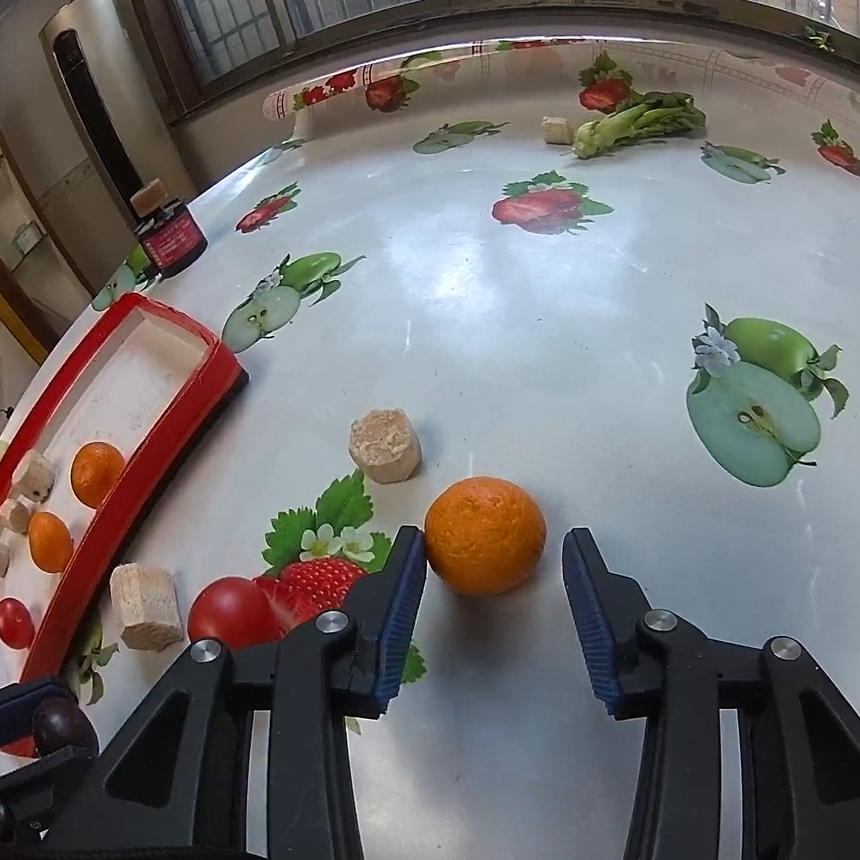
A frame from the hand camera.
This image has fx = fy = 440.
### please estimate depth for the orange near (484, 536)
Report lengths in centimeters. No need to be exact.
11

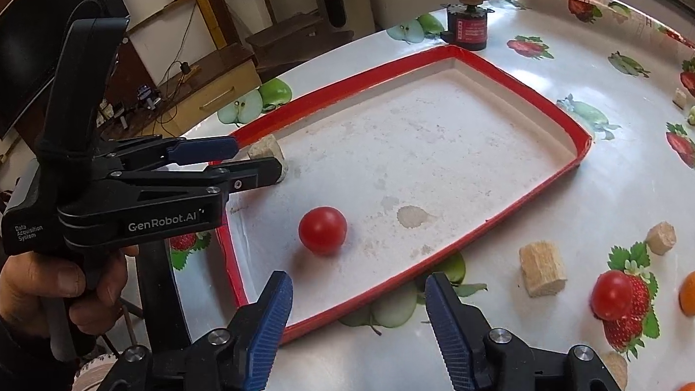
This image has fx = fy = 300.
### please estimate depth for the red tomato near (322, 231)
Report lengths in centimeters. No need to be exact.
19

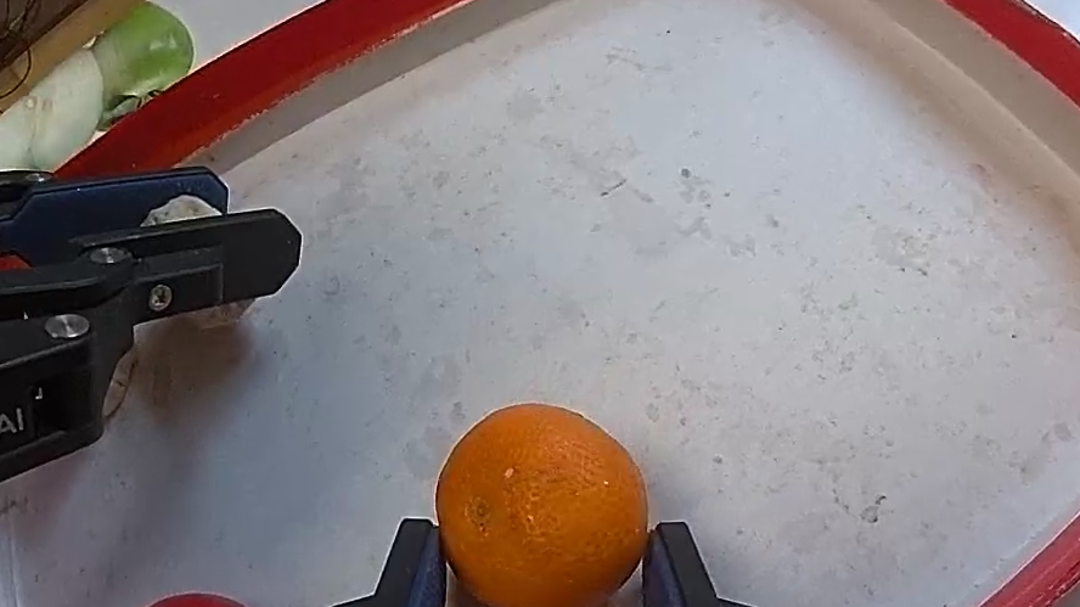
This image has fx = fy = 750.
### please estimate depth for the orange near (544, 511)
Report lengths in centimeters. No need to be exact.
11

